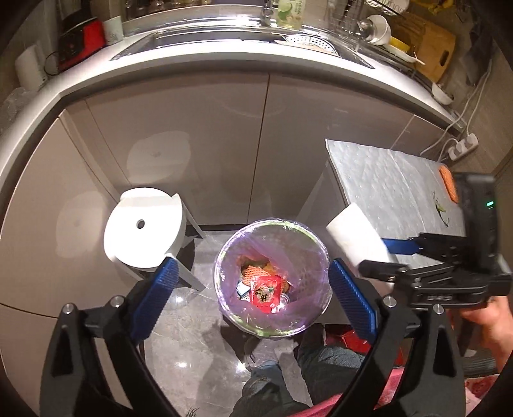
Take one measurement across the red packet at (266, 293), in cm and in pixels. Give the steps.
Real span ~ 8.7 cm
Opposite edges: (249, 292), (280, 294)
Span in pixels = sqrt((280 - 249)**2 + (294 - 292)**2) = 31 px
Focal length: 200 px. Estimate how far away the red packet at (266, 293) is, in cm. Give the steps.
Depth = focal length * real span / span in pixels = 200 * 8.7 / 31 = 56.1 cm
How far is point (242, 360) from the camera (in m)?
0.71
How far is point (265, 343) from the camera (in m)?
0.74
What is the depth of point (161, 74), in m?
0.30
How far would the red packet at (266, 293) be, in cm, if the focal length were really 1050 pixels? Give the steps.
Depth = focal length * real span / span in pixels = 1050 * 8.7 / 31 = 294.7 cm
